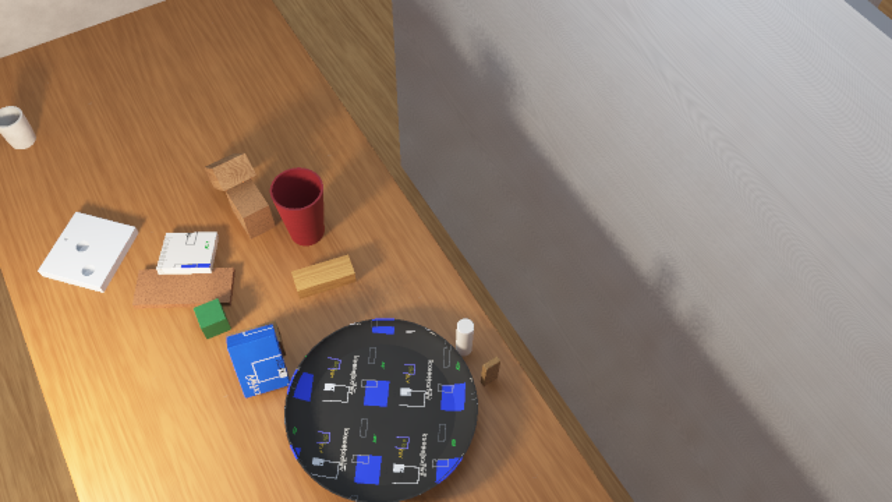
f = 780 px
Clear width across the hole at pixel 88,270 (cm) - 2.0 centimetres
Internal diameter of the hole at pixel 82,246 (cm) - 1.9 centimetres
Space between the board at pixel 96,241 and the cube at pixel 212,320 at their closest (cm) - 15.3 centimetres
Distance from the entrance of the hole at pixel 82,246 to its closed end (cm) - 1.3 centimetres
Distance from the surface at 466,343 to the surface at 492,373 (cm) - 5.3 centimetres
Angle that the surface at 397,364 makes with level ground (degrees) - 0 degrees
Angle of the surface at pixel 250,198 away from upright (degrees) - 90 degrees
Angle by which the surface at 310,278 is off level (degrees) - 1 degree
